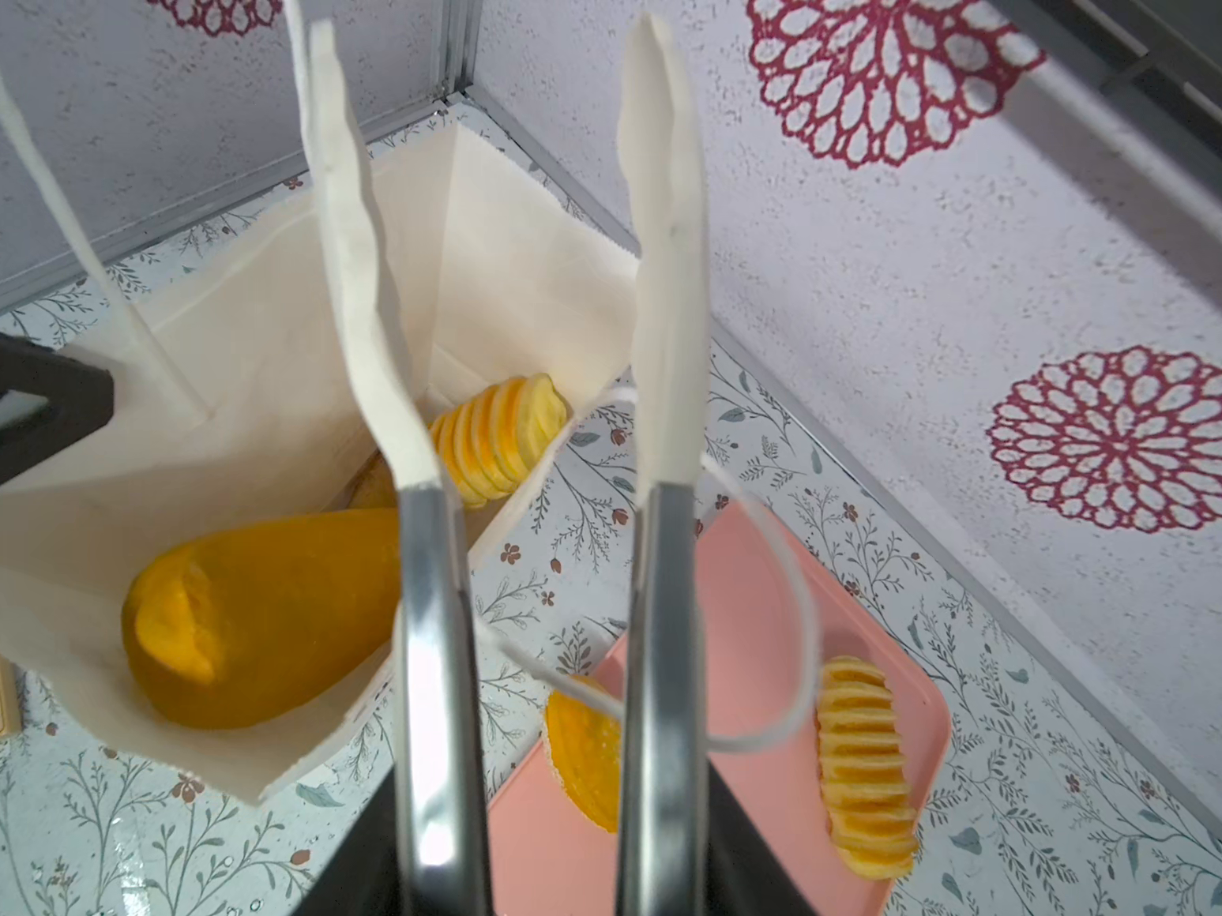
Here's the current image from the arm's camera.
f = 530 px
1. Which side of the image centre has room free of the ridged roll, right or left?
Left
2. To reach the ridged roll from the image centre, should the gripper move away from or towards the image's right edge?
Towards
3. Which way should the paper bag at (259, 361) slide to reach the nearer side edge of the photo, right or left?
Left
